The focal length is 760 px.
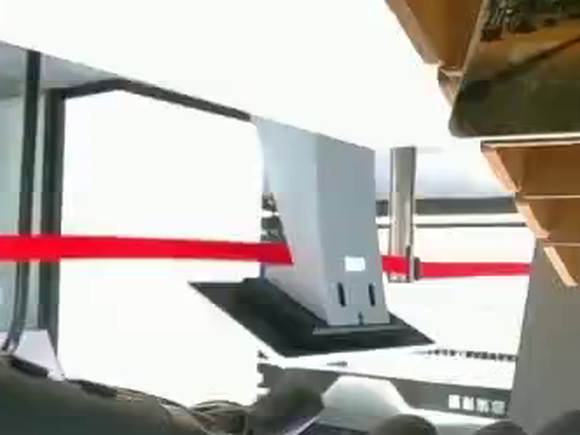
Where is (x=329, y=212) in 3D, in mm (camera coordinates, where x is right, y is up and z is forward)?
(84, 9, 1509)

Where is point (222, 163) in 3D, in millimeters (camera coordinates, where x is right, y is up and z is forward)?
(-276, 234, 3424)

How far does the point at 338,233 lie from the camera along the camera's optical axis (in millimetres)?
1520

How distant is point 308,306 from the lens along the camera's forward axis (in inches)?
59.91

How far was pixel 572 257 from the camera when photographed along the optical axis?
21.6 centimetres

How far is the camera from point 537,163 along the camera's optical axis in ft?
0.601

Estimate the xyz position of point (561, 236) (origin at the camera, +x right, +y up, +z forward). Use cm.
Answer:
(7.5, -0.5, 20.0)

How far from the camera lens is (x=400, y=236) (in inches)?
83.02

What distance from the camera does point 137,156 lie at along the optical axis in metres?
3.386

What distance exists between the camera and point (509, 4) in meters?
0.112

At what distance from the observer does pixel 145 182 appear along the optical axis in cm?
337.1

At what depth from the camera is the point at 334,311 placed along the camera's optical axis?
58.97 inches
